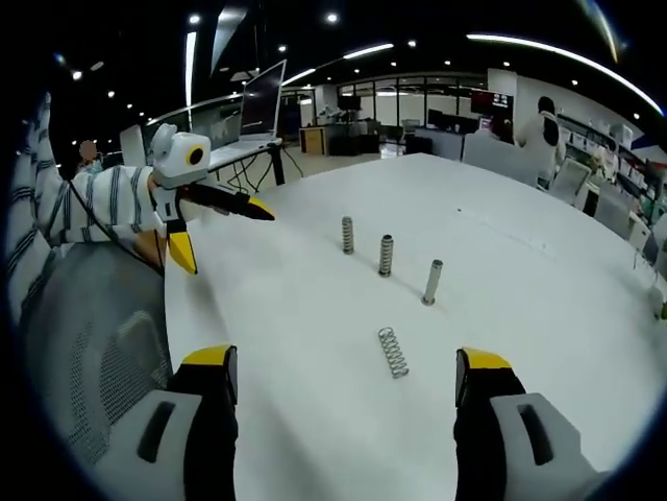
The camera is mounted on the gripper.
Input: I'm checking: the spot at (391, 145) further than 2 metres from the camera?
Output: yes
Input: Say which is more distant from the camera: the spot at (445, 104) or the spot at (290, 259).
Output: spot at (445, 104)
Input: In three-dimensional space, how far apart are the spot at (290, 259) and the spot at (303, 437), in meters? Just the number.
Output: 0.253
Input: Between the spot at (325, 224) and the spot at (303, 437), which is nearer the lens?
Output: spot at (303, 437)
